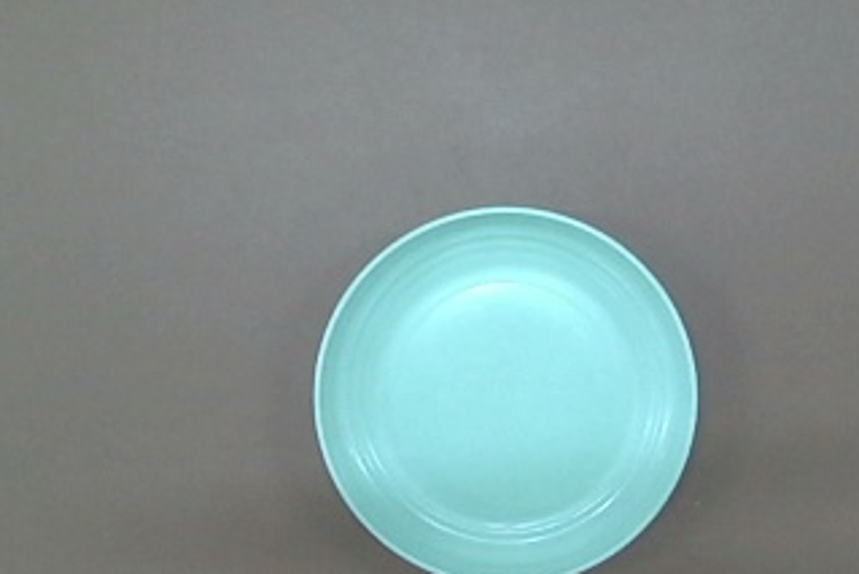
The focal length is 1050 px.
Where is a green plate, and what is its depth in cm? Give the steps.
Location: (504, 362)
Endpoints: (316, 397), (696, 397)
Size in the image = 696 - 316 = 380 px
Physical size ≈ 19.6 cm
Distance from the camera = focal length · physical size / size in the image = 1050 · 19.6 / 380 = 54.2 cm
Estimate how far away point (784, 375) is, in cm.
56.1
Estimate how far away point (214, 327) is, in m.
0.562
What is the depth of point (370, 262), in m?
0.559
